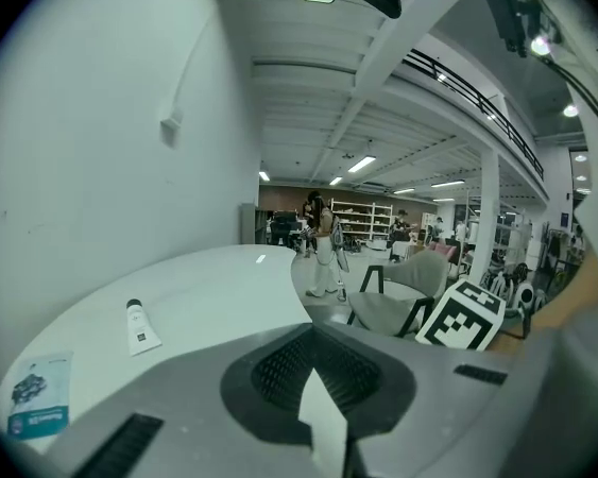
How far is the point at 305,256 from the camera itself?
4.636 m

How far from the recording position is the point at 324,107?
201.5cm

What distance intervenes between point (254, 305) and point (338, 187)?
195.04 inches

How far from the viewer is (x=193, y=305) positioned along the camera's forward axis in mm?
301

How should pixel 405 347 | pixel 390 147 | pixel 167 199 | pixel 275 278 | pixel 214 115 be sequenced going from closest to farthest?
pixel 405 347
pixel 275 278
pixel 167 199
pixel 214 115
pixel 390 147

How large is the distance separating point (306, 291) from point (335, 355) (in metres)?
2.468

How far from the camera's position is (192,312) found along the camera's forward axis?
0.275 meters

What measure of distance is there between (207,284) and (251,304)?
0.547 feet

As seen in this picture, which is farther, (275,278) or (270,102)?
(270,102)

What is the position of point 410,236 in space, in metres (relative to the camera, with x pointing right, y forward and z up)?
(3.107, 3.890, 0.094)

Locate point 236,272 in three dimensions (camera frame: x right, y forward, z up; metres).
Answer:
(-0.209, 0.511, -0.110)

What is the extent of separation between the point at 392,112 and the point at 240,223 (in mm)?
2667

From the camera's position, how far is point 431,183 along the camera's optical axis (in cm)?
387.5

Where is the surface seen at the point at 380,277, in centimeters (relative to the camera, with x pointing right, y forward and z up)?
(59.2, 105.8, -28.2)

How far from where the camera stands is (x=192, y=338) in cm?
21.0

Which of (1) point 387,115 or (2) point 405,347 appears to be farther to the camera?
(1) point 387,115

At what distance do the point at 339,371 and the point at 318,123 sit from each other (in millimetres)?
3203

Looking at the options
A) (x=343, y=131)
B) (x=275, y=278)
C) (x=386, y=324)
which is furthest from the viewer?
(x=343, y=131)

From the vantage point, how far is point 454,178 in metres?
3.316

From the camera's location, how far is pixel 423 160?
299.1 cm

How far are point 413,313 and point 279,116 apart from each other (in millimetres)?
3037

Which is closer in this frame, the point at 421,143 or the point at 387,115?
the point at 387,115

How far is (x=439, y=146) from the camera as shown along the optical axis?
7.336 ft
